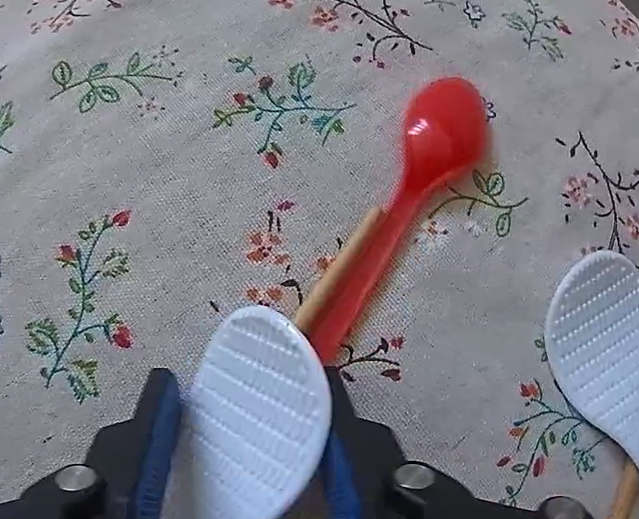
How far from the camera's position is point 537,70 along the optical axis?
0.173 m

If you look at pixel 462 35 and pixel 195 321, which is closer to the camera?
pixel 195 321

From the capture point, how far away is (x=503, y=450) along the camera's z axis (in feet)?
0.436

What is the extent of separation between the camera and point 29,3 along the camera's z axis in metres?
0.163

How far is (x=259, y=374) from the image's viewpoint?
113 millimetres

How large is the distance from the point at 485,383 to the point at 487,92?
0.098 metres

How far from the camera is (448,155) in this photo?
149mm

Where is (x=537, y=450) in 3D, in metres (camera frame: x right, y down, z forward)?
(0.067, 0.056, 0.134)

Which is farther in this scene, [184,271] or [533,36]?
[533,36]

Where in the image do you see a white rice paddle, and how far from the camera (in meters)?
(245,432), 0.106 meters

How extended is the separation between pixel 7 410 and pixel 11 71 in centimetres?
12.0

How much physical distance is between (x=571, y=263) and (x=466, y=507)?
10.6cm

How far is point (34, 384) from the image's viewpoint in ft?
0.401

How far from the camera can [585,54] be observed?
0.588 feet

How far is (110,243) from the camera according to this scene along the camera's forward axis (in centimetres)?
13.7

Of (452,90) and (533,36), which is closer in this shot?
(452,90)

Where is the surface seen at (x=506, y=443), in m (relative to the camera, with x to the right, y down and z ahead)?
(0.055, 0.052, 0.134)

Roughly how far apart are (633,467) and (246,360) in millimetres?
132
